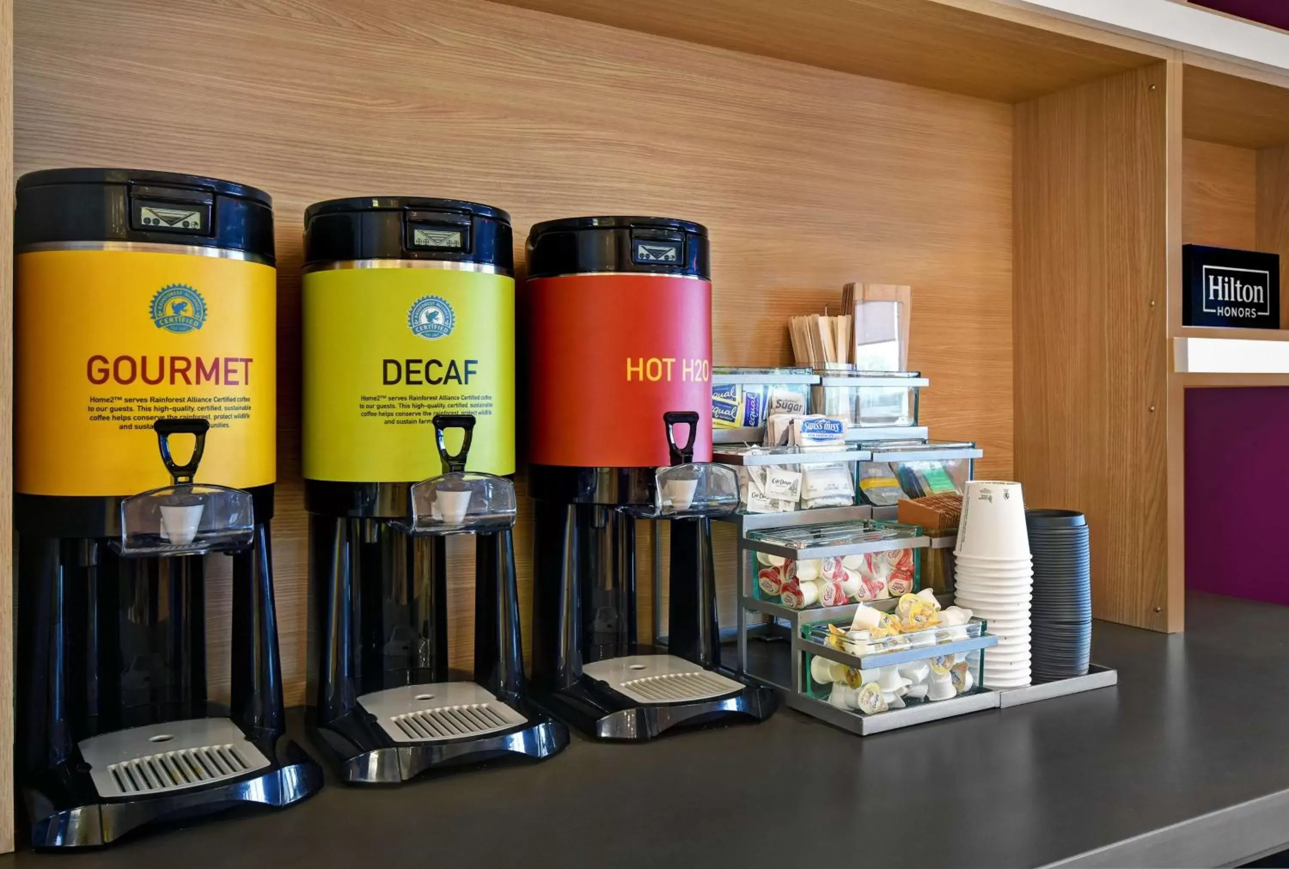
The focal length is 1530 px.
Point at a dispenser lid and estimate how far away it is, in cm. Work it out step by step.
Position in the image: (141, 210)
Edge pixels: (17, 203), (272, 218)
Span in pixels = sqrt((272 - 17)**2 + (218 - 203)**2) = 255 px
Actual span ~ 22.3 cm
Distance = focal length * actual span / span in pixels = 1530 * 22.3 / 255 = 133.8 cm
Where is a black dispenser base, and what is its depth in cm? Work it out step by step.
Position in the image: (124, 816)
Edge pixels: (29, 816), (320, 775)
Span in pixels = sqrt((320 - 29)**2 + (816 - 775)**2) = 294 px
Actual span ~ 24.9 cm
Distance = focal length * actual span / span in pixels = 1530 * 24.9 / 294 = 129.6 cm
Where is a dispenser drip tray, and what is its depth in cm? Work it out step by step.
Position in the image: (169, 757)
Edge pixels: (85, 762), (257, 748)
Span in pixels = sqrt((257 - 85)**2 + (762 - 748)**2) = 173 px
Actual span ~ 15.5 cm
Distance = focal length * actual span / span in pixels = 1530 * 15.5 / 173 = 137.1 cm
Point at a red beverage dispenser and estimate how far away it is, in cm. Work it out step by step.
Position in the image: (612, 464)
Edge pixels: (609, 217), (632, 735)
Span in pixels = sqrt((632 - 609)**2 + (735 - 217)**2) = 519 px
Actual span ~ 54.0 cm
Distance = focal length * actual span / span in pixels = 1530 * 54.0 / 519 = 159.2 cm
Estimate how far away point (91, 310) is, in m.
1.322
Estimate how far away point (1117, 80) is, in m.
2.087
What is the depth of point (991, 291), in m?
2.271
